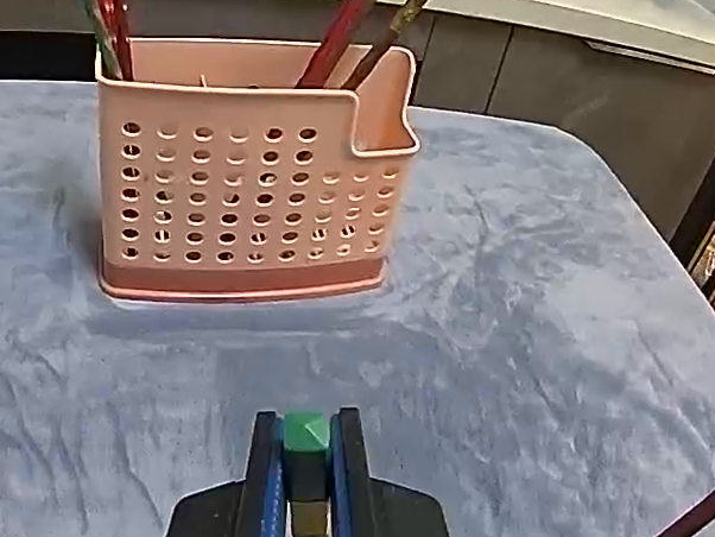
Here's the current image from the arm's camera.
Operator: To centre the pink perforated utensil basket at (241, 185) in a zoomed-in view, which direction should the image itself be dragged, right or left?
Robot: Right.
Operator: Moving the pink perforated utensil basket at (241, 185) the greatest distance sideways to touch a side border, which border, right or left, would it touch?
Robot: Right.
